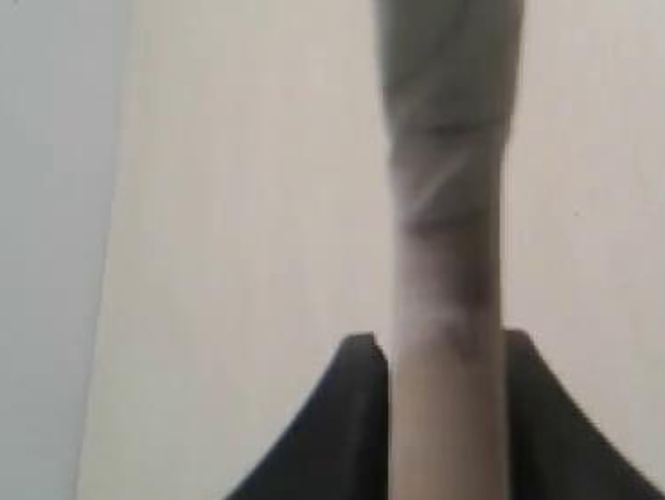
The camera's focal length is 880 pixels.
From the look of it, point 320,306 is 41 centimeters from the camera.
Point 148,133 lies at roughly 58 centimeters from the camera.
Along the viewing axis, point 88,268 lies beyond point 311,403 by 48 centimeters.
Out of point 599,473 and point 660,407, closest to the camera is point 599,473.
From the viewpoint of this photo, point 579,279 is 30 centimeters away.
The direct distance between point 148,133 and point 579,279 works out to 36 centimeters.
